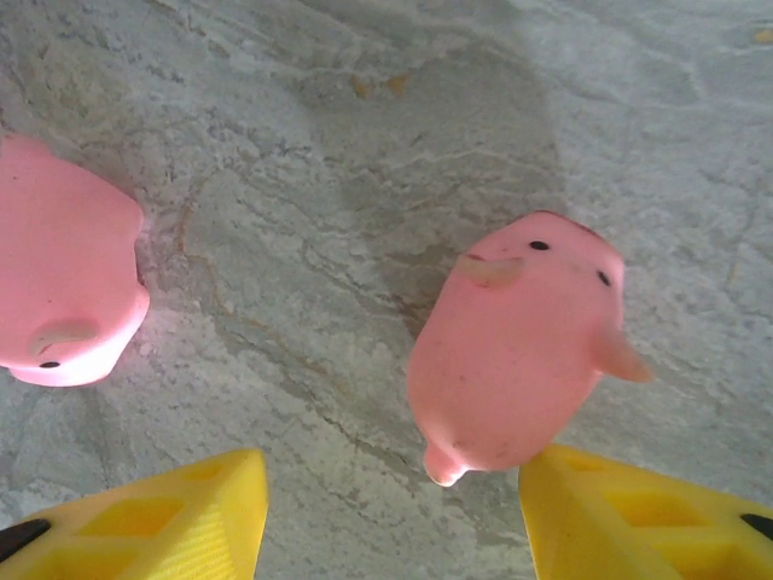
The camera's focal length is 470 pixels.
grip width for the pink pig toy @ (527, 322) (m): 0.04
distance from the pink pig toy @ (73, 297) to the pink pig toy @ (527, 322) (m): 0.08
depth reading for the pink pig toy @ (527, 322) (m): 0.08
